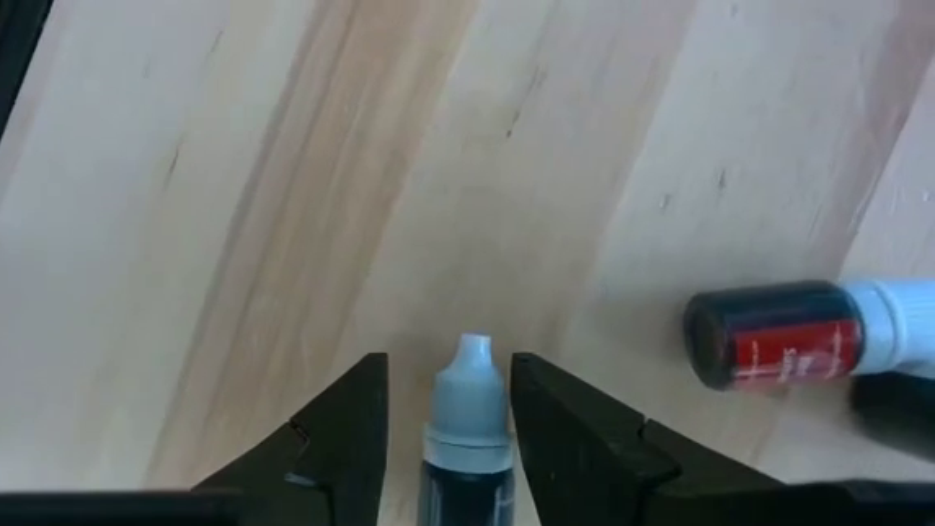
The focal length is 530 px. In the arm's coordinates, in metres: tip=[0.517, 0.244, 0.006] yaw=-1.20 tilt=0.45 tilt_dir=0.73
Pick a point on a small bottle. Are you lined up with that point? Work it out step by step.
Small bottle: pixel (465, 517)
Going straight down, the gripper lands at: (460, 383)
Error right in the picture ≈ 0.002 m
Error up in the picture ≈ -0.023 m
Picture right, in the arm's axes = (cos(yaw), sin(yaw)) = (cos(-1.20), sin(-1.20)) = (0.362, -0.932)
Picture up, in the arm's axes = (-sin(yaw), cos(yaw)) = (0.932, 0.362)
Move = error right · picture right + error up · picture up = 0.002 · (0.362, -0.932) + (-0.023) · (0.932, 0.362) = (-0.021, -0.010) m
Goal = tip + move = (0.517, 0.244) + (-0.021, -0.010) = (0.496, 0.234) m
Length of the move = √((-0.021)² + (-0.010)²) = 0.023 m
Lined up (within 0.02 m)? 0.023 ≥ 0.02, so no
